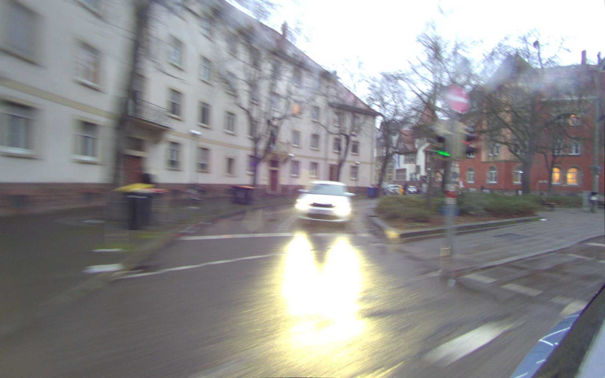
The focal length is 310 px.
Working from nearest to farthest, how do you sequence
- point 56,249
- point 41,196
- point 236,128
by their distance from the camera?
point 56,249
point 41,196
point 236,128

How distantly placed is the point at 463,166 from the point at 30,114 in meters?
56.5

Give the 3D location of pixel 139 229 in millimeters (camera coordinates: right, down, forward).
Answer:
(-4361, 1161, 8584)

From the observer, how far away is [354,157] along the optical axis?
127 ft

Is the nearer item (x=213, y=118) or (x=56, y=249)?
(x=56, y=249)

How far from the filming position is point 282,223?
11.3m

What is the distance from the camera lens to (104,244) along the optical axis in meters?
6.69

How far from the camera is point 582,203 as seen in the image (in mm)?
24185

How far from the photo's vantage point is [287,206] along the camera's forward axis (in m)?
18.9

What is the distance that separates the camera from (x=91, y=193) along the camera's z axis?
13174mm

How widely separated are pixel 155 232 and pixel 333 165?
30263 mm

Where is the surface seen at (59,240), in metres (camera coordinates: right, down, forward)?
(-5.15, 1.14, 6.75)

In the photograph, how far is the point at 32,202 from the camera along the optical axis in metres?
10.5

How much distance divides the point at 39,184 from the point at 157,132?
7070 millimetres

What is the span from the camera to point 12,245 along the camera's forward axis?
240 inches

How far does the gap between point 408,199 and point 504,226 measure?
21.1 feet

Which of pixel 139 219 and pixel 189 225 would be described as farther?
pixel 189 225

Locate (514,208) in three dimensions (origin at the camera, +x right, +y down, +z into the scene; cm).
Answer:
(958, 99, 1389)

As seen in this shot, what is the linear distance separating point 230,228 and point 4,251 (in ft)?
17.6

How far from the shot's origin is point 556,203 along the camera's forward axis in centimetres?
2003

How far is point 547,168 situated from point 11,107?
55.1 m

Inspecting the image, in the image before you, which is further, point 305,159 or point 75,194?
point 305,159

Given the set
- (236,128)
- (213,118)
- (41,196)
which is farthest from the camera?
(236,128)
